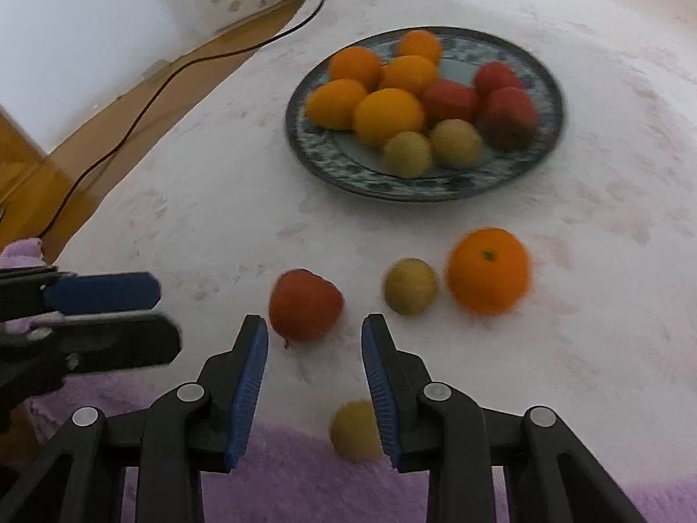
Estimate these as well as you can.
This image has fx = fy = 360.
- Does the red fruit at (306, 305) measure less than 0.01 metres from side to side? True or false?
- False
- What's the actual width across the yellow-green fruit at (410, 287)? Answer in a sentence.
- The breadth of the yellow-green fruit at (410, 287) is about 0.022 metres.
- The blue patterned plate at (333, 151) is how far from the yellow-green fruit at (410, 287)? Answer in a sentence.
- The blue patterned plate lies at a distance from the yellow-green fruit at (410, 287) of about 0.104 metres.
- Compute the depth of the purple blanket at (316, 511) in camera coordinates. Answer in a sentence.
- Looking through the camera, the purple blanket is about 0.107 metres away.
